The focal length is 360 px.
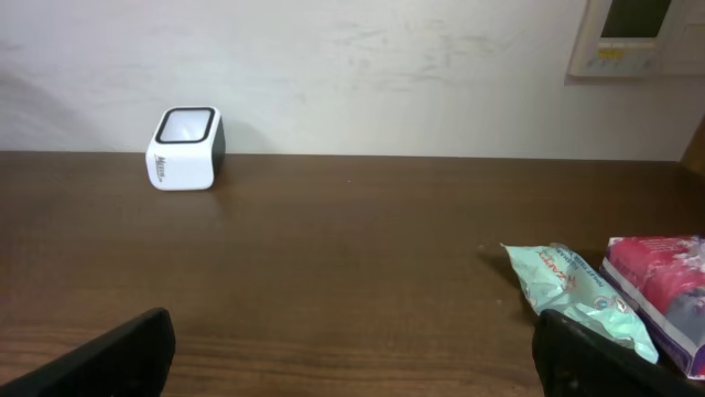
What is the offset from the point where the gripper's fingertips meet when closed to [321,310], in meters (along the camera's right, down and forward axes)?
(-0.025, 0.067, 0.228)

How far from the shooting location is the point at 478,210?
47.5 cm

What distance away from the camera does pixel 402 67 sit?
1.837ft

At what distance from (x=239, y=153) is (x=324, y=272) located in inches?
13.86

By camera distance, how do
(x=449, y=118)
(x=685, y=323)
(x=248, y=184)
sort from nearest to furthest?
(x=685, y=323), (x=248, y=184), (x=449, y=118)

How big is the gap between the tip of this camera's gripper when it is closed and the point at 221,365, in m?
0.225

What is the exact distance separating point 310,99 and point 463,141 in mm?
271

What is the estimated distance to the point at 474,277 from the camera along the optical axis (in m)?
0.362

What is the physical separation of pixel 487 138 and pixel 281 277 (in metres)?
0.436

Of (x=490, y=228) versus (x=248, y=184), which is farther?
(x=248, y=184)

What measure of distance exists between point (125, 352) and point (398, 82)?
1.823 ft

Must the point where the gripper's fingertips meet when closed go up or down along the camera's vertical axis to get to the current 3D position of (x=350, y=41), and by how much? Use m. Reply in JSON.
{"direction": "up", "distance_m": 0.272}

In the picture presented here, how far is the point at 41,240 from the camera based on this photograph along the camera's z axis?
0.409 meters

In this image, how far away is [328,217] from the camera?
0.455 metres

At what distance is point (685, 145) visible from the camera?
609 mm

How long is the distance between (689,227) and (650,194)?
89mm

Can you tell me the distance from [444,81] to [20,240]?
0.603 meters

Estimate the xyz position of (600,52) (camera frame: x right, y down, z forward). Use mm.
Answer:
(379, -218, 533)

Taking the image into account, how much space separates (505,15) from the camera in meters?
0.520

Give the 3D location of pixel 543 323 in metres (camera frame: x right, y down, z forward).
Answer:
(0.049, 0.032, 0.090)

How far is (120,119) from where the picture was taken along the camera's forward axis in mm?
609

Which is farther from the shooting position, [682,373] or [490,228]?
[490,228]

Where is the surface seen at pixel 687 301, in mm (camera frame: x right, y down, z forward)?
(251, 77, 263)

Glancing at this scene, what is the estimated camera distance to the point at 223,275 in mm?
361

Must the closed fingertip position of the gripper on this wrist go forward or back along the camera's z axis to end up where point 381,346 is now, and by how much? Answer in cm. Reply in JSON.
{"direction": "forward", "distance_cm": 19.4}

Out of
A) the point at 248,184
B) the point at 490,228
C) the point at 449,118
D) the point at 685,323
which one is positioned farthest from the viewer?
the point at 449,118

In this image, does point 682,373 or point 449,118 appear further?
point 449,118
